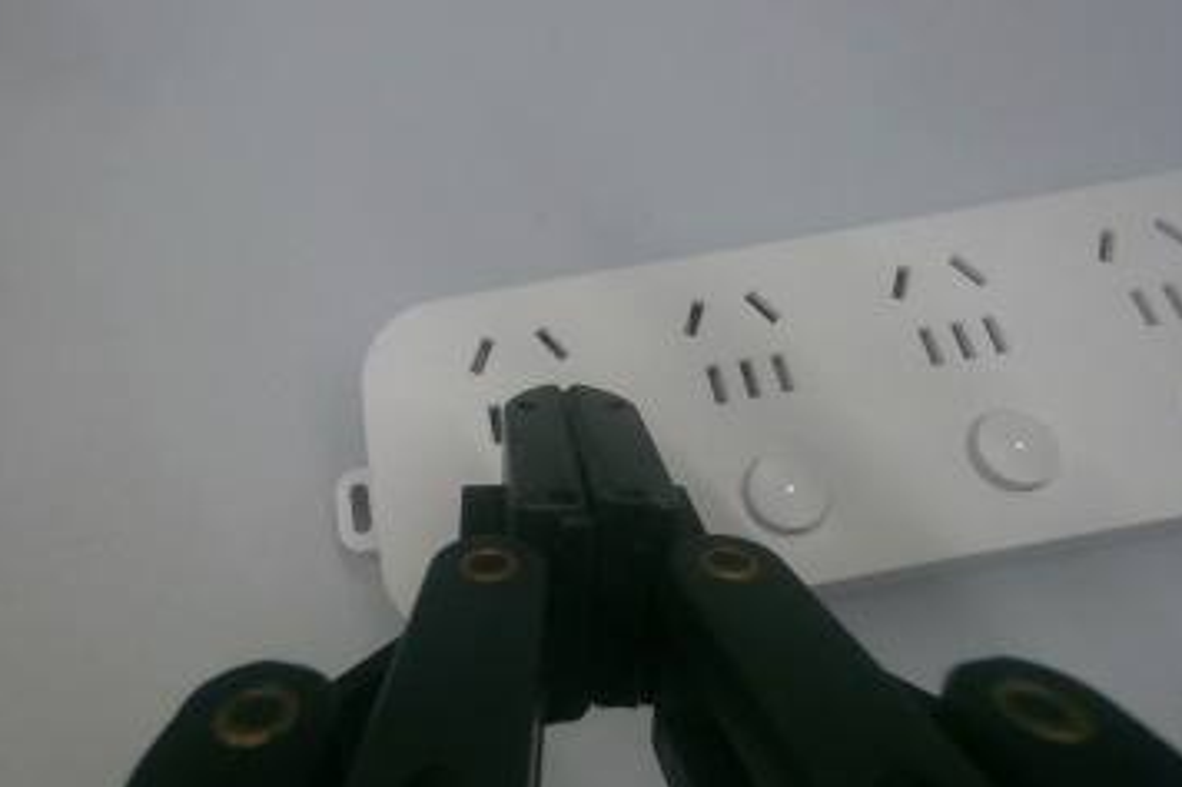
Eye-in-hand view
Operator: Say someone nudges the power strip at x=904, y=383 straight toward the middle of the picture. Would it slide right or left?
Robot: left
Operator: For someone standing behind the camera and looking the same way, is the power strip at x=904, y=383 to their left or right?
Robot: right
